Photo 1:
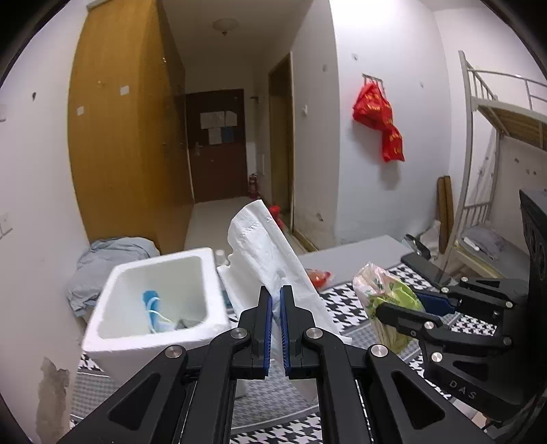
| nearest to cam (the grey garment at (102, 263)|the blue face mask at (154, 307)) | blue face mask |
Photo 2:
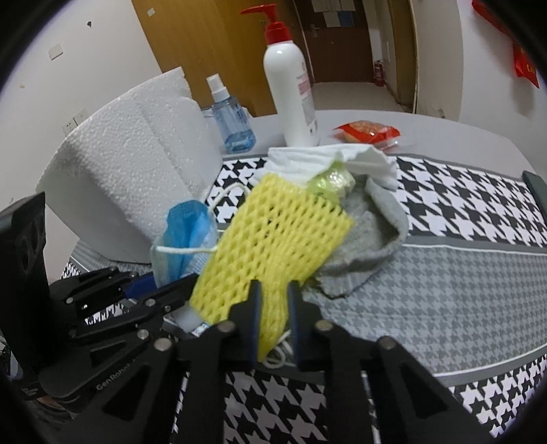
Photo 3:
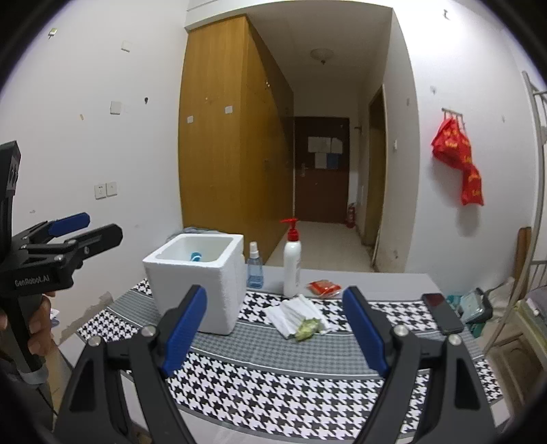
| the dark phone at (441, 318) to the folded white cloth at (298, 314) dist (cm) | 36 |
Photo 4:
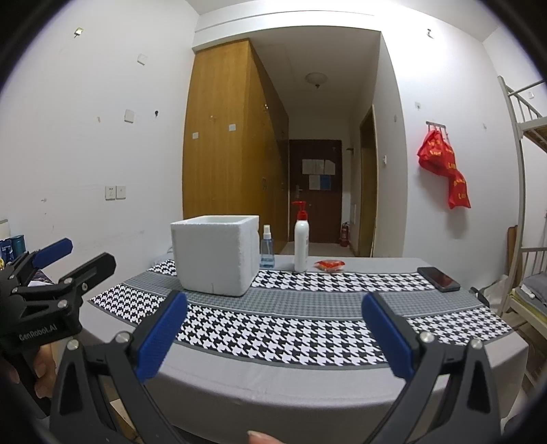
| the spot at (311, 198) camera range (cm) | 399 |
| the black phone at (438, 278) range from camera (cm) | 44 |
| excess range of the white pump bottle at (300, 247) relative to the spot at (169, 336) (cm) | 49 |
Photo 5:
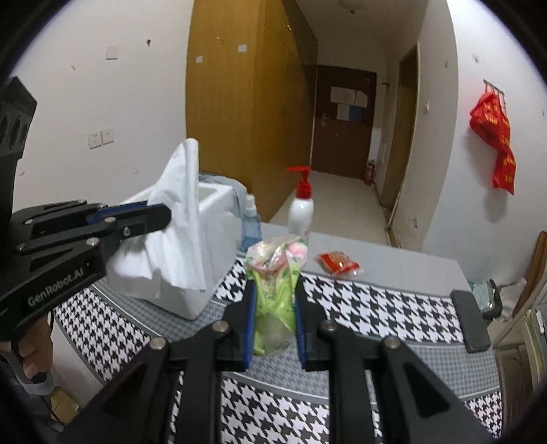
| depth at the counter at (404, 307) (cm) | 32 |
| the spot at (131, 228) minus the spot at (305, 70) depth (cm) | -206 |
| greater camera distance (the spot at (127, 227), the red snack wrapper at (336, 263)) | red snack wrapper at (336, 263) |
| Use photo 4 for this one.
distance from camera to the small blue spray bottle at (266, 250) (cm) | 62 |
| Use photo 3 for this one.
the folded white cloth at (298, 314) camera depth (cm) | 40 |
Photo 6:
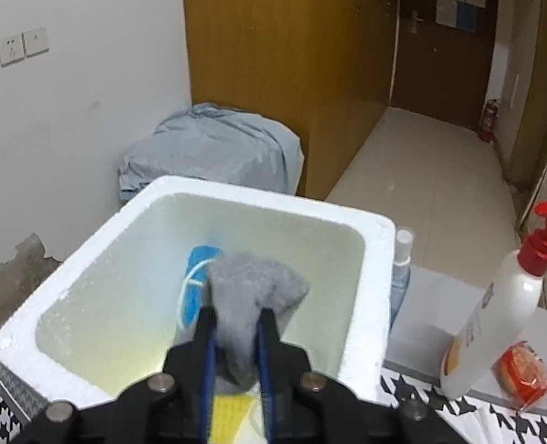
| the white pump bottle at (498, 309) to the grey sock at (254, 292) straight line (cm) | 19 |
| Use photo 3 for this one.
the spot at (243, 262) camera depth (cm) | 50 |
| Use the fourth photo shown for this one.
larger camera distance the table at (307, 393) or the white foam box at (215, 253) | white foam box |
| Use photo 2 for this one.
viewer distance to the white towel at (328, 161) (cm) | 15 |
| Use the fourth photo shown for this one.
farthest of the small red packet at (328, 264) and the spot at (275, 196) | spot at (275, 196) |
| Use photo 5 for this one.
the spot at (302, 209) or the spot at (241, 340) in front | spot at (241, 340) |
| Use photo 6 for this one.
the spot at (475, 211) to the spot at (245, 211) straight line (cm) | 210 |
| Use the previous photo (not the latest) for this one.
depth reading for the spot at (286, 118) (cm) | 189 |
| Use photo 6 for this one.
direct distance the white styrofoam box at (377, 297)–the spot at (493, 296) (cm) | 14 |
